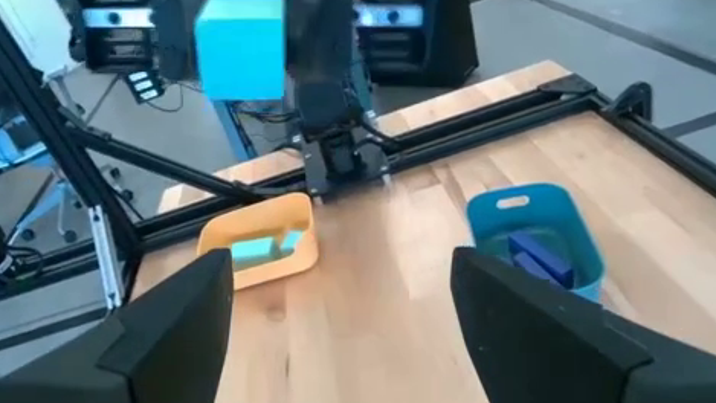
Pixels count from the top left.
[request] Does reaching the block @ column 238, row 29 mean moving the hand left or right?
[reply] left
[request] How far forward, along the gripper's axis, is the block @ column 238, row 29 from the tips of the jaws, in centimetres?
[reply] 9.4
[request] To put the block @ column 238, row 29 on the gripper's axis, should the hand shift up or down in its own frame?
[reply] up
